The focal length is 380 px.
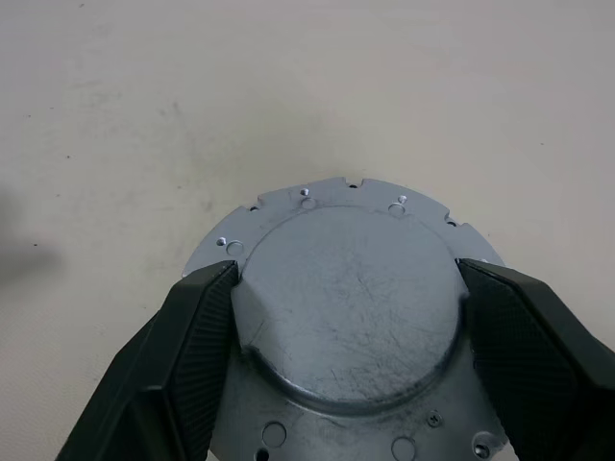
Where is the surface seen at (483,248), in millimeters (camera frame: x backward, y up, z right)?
(-106, -5, 50)

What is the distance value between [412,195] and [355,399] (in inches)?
2.46

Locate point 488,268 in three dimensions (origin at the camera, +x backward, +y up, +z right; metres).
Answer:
(-0.087, -0.008, 0.043)

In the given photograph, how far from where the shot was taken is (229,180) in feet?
0.481

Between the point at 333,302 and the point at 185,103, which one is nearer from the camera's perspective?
the point at 333,302

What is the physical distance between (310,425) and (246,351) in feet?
0.069

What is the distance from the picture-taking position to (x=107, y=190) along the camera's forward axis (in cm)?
14.3

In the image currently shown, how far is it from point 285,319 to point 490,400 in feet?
0.156

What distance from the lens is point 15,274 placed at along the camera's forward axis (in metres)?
0.125

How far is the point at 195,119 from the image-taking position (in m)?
0.165

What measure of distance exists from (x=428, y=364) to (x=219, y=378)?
0.045m

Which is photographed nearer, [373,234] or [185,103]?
[373,234]

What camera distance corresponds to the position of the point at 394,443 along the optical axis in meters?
0.076

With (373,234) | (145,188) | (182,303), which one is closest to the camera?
(182,303)

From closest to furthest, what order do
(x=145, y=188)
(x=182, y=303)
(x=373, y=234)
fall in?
(x=182, y=303) → (x=373, y=234) → (x=145, y=188)

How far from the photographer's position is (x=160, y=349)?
0.062m

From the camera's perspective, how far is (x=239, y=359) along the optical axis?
8.8cm

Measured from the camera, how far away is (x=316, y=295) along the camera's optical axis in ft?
0.301

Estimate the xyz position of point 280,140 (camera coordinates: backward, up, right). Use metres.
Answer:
(-0.158, 0.038, -0.010)

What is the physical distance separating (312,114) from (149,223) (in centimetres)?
8.3

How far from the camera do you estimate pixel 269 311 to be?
8.9 cm

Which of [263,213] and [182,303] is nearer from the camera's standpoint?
[182,303]

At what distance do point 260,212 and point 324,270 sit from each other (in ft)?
0.096
